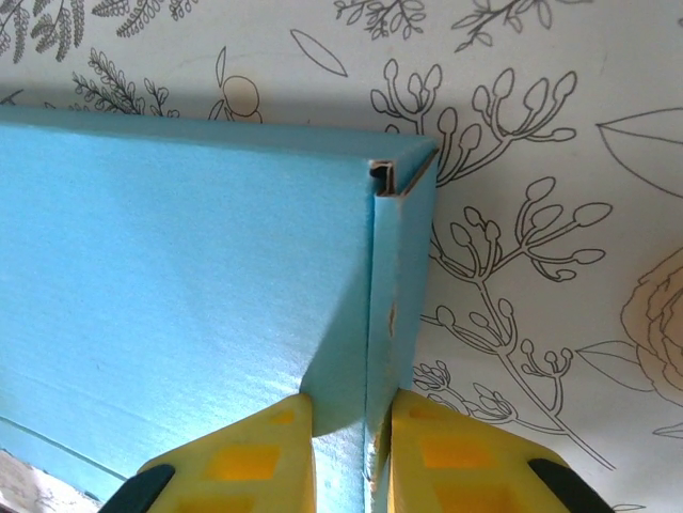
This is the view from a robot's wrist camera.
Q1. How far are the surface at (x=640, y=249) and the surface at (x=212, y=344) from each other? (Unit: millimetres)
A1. Close to 88 millimetres.

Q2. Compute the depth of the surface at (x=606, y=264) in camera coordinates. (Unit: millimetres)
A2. It's 77 millimetres away.

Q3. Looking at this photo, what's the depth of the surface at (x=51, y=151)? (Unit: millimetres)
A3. 88 millimetres, roughly.

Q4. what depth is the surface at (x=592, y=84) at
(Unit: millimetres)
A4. 65 millimetres.

